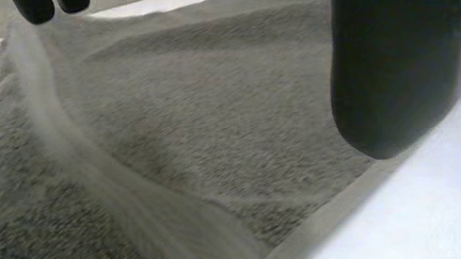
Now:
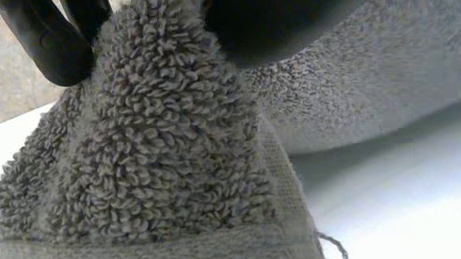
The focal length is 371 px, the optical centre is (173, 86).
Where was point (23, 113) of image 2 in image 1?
out of view
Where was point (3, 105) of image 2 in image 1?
out of view
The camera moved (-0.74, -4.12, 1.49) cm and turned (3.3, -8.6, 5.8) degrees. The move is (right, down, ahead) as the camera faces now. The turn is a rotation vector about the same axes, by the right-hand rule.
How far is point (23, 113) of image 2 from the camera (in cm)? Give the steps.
In image 1: out of view, so can't triangulate
Estimated depth ≈ 68.2 cm
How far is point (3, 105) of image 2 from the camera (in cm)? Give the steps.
In image 1: out of view, so can't triangulate
Estimated depth ≈ 67.0 cm
